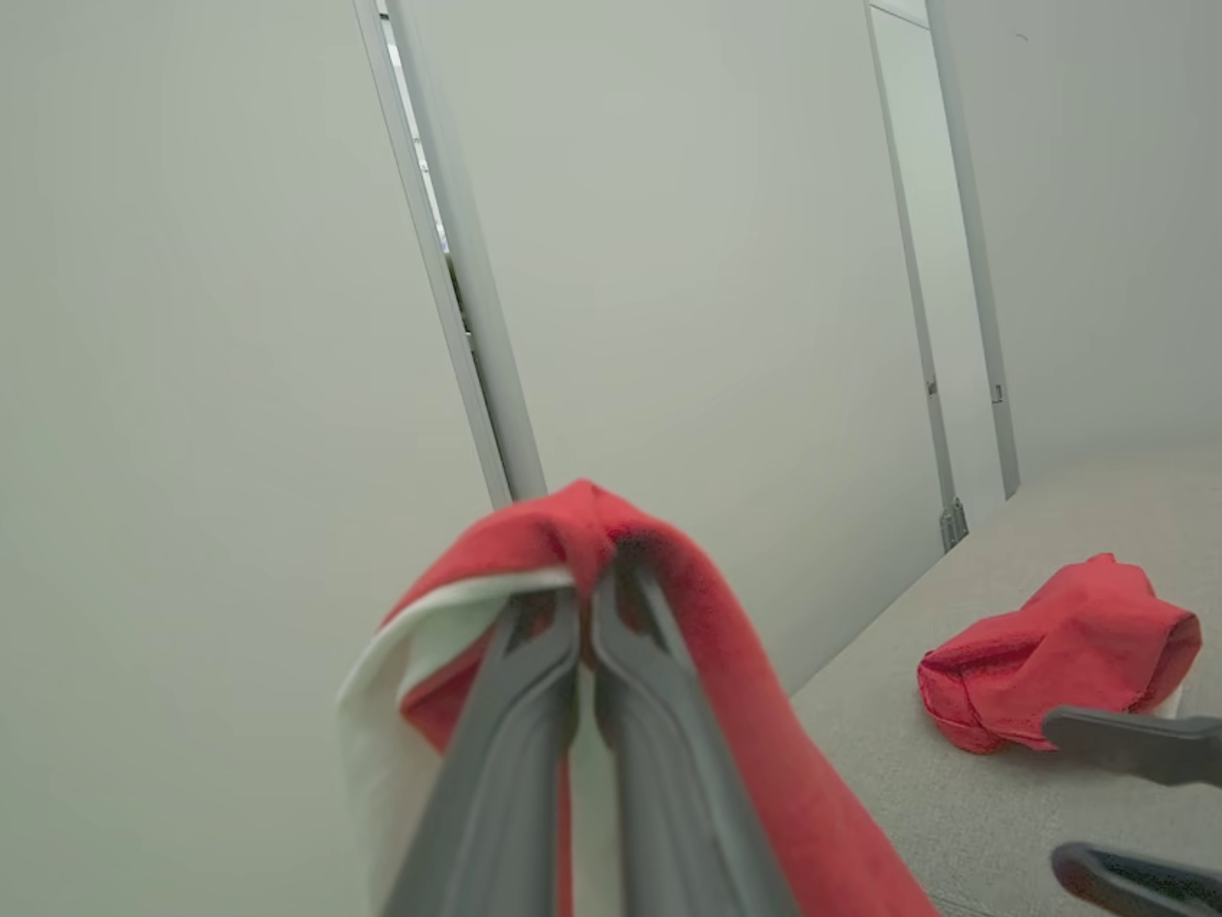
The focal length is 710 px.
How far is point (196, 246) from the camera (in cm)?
54.6
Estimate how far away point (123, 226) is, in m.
0.510
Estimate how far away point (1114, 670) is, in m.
0.428
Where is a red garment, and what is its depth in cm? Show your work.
Pixel: (1091, 649)
Edge pixels: (948, 738), (1164, 601)
Apparent span = sqrt((1164 - 948)^2 + (738 - 601)^2) = 256 px
Actual span ≈ 17.1 cm
Distance from the camera = focal length * actual span / apparent span = 710 * 17.1 / 256 = 47.4 cm
